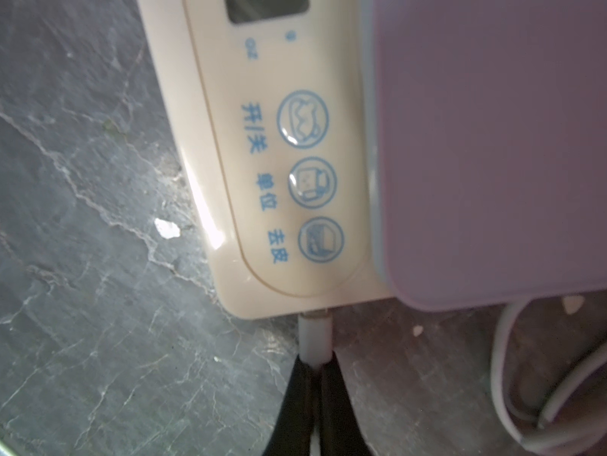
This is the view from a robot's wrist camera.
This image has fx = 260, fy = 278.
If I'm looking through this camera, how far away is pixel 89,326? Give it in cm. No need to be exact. 10 cm, roughly.
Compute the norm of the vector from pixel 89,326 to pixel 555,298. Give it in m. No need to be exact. Best guess: 0.18 m.
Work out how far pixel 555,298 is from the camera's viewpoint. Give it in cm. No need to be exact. Around 10 cm.
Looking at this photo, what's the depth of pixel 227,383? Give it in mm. I'd say 109 mm.
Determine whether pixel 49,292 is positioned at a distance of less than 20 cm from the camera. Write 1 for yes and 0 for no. 1
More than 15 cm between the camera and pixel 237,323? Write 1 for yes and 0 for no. 0
